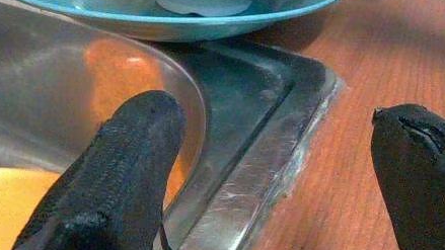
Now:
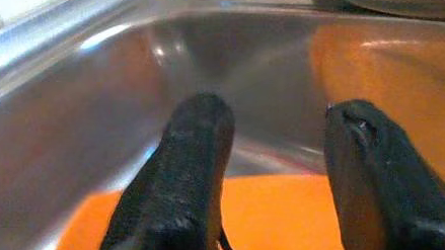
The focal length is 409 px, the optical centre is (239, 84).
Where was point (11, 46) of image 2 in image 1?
out of view
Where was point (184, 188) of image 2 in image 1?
on the gripper
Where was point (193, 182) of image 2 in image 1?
on the gripper
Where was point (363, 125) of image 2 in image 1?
on the gripper
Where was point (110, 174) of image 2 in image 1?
out of view
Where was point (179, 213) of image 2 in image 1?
on the gripper
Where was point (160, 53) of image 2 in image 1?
out of view
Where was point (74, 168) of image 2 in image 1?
out of view
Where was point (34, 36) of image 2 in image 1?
out of view
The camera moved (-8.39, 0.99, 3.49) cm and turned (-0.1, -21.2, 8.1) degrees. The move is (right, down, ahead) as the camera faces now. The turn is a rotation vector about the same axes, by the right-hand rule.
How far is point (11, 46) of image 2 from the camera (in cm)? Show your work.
Match in image 1: out of view, so can't triangulate
Depth ≈ 36.4 cm
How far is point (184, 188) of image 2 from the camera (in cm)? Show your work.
Match in image 1: it moves with the camera, so can't triangulate
Depth ≈ 6.5 cm
